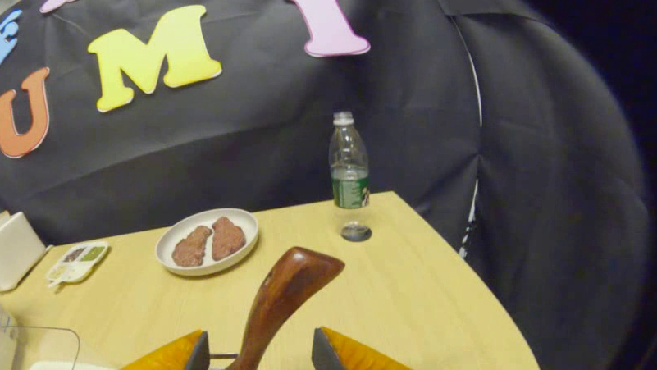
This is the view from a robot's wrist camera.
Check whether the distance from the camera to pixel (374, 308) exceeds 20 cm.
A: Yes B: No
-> A
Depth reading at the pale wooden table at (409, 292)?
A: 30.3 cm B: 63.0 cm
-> A
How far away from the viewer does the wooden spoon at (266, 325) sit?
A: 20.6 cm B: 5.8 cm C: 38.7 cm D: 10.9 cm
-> D
